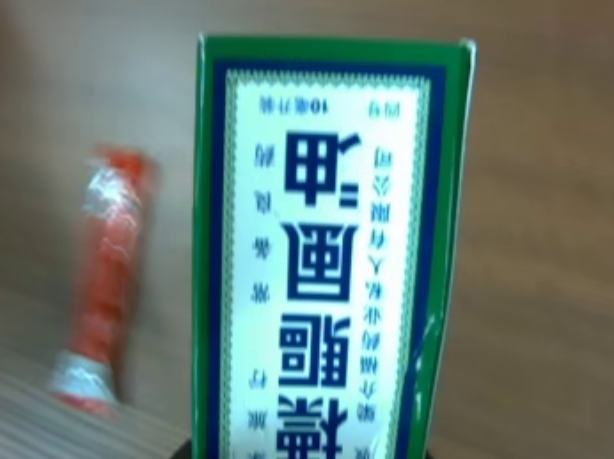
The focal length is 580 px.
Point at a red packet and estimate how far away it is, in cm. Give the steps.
Position in the image: (118, 195)
Opposite edges: (81, 407), (125, 149)
Size in pixels = √((125 − 81)² + (407 − 149)²) = 262 px
Physical size ≈ 15.8 cm
Depth = focal length × physical size ÷ size in pixels = 580 × 15.8 ÷ 262 = 35.0 cm
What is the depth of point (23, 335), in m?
0.371
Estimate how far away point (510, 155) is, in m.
0.286
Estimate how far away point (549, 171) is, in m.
0.280
